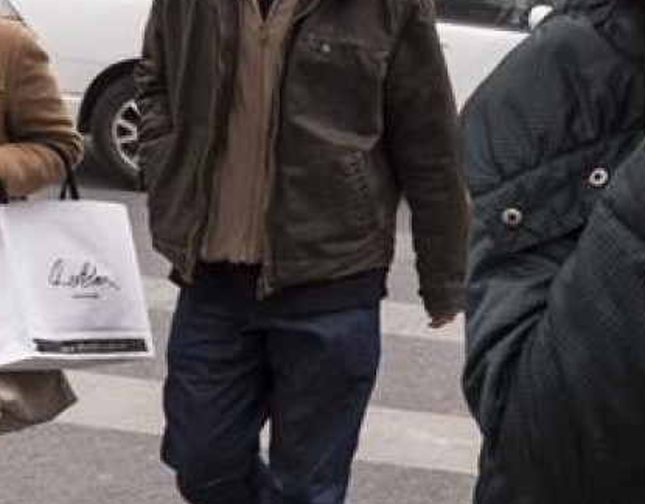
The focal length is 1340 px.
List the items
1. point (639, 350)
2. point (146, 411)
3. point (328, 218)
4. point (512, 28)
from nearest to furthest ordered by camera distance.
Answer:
point (639, 350)
point (328, 218)
point (146, 411)
point (512, 28)

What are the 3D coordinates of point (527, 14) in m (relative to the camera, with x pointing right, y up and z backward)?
(1.29, 1.50, -8.36)

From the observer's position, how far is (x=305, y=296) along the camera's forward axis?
2.73 m

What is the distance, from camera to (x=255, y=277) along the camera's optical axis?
274cm

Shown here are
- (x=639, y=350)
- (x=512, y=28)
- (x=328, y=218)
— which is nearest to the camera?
(x=639, y=350)

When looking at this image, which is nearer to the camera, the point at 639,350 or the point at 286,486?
the point at 639,350

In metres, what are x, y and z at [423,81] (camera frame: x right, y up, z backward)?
(0.21, 0.35, -2.78)

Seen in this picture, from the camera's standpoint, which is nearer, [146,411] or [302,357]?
[302,357]

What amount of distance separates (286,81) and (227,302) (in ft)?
1.54

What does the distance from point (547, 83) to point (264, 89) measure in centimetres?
148

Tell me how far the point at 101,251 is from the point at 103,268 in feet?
0.12

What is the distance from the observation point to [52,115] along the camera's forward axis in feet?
9.46

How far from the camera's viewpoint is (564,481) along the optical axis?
1.17 metres

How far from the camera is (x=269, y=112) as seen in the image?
2690 millimetres

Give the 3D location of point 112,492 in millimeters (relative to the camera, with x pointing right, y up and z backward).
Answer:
(-610, -704, -4005)

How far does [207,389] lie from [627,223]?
1.78 metres

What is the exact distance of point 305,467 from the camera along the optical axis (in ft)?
9.09

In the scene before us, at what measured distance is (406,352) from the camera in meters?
5.39

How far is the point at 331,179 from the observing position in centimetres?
271

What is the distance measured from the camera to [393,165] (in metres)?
2.88

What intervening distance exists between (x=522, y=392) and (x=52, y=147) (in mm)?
1901

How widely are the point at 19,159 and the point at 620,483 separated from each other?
6.08 ft

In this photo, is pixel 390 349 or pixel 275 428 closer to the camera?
pixel 275 428
